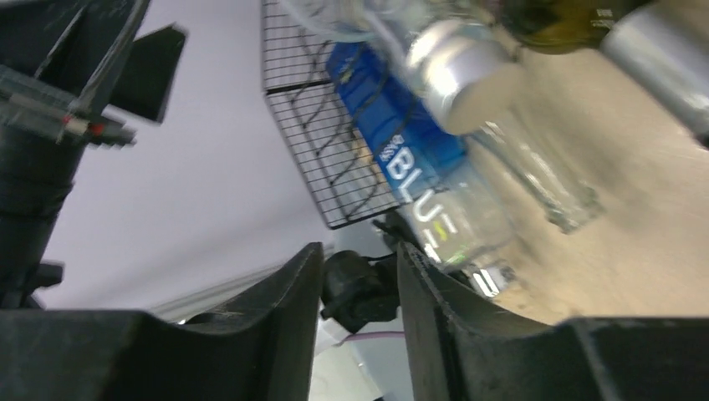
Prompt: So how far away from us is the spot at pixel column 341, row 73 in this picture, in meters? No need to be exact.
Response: 0.40 meters.

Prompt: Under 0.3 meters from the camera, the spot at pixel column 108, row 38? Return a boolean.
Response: True

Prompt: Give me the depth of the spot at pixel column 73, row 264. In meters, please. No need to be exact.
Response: 0.56 meters.

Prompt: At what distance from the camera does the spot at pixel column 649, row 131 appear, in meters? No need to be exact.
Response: 0.22 meters.

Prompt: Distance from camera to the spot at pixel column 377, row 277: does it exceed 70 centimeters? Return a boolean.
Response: False

